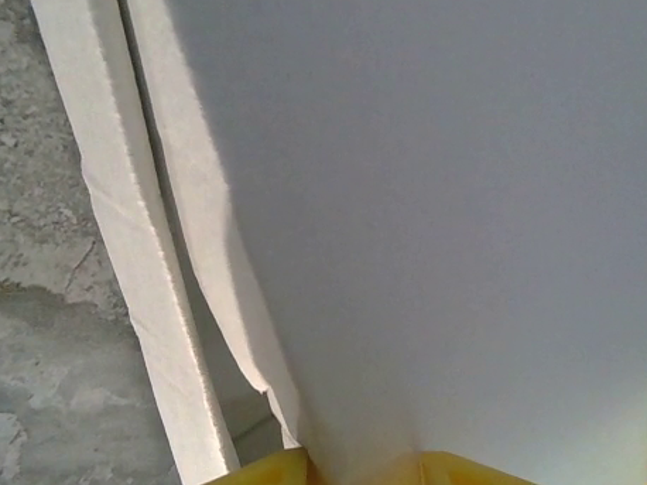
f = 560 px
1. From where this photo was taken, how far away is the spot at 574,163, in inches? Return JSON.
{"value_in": 5.0}
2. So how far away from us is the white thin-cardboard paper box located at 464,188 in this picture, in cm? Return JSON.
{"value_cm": 10.6}
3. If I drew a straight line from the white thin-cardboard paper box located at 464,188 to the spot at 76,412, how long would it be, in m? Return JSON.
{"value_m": 0.093}
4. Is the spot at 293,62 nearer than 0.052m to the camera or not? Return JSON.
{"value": false}
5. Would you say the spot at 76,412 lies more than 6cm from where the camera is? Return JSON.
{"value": true}
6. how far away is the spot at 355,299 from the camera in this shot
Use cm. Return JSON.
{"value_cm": 9.0}
